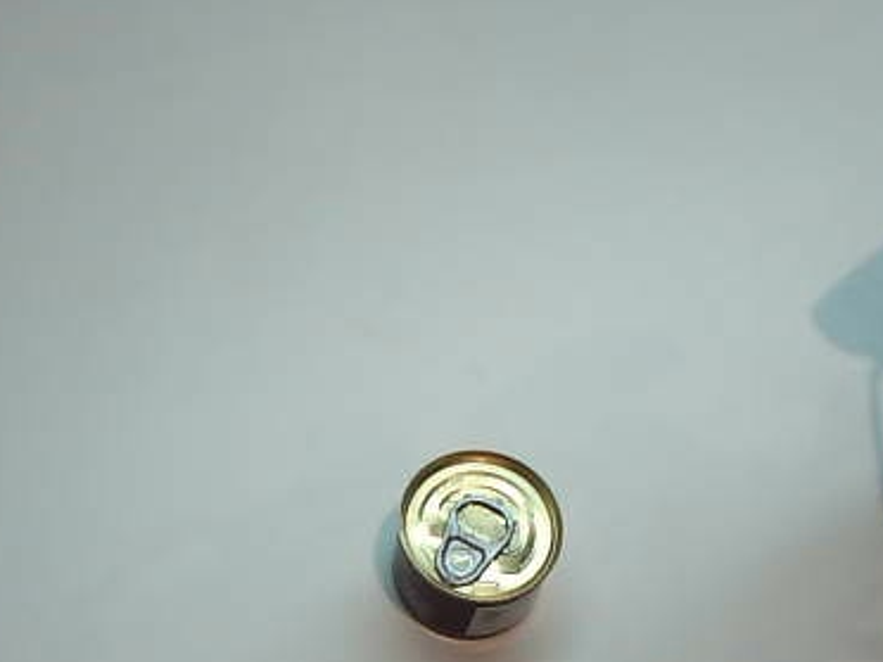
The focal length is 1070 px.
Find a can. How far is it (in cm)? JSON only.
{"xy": [483, 525], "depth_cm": 33.6}
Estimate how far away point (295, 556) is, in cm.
37.1
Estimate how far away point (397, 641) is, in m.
0.360
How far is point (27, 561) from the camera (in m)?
0.357
